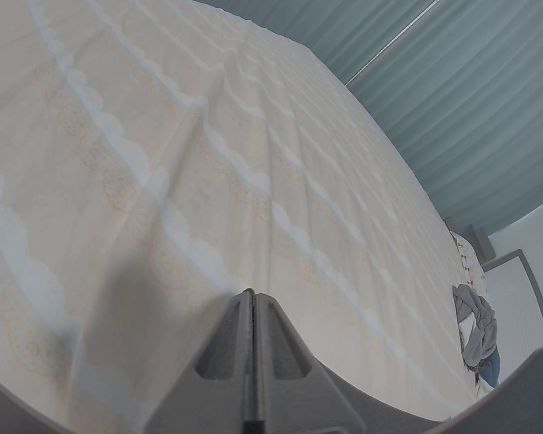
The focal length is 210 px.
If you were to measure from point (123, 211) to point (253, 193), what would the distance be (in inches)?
3.62

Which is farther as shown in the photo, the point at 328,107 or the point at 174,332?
the point at 328,107

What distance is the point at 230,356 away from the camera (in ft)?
0.199

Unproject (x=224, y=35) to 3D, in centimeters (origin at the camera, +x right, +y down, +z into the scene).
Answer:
(-7.9, -32.3, 28.1)

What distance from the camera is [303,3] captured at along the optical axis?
937mm

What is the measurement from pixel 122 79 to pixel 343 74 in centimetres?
143.0

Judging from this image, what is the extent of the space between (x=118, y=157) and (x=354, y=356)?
0.228 metres

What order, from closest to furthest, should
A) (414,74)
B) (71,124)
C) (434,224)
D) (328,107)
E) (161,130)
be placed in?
(71,124) → (161,130) → (328,107) → (434,224) → (414,74)

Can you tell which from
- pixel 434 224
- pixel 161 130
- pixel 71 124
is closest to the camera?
pixel 71 124

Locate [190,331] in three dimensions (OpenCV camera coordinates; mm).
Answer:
(-38, 57, 91)

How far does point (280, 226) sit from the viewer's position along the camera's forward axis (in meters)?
0.163

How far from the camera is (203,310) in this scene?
3.94 inches

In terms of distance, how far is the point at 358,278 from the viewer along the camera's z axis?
0.205 m

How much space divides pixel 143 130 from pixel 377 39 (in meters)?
1.519

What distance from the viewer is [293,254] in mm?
160

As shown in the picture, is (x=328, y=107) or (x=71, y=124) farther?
(x=328, y=107)

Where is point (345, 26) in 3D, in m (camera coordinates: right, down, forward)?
(0.505, -1.171, 0.956)

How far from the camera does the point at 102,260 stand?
7.6 centimetres

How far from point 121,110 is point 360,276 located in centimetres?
25.7

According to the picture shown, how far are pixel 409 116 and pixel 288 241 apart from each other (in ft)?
4.863

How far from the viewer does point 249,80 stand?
0.245m

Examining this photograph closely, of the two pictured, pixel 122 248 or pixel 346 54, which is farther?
pixel 346 54

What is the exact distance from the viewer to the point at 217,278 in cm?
11.3
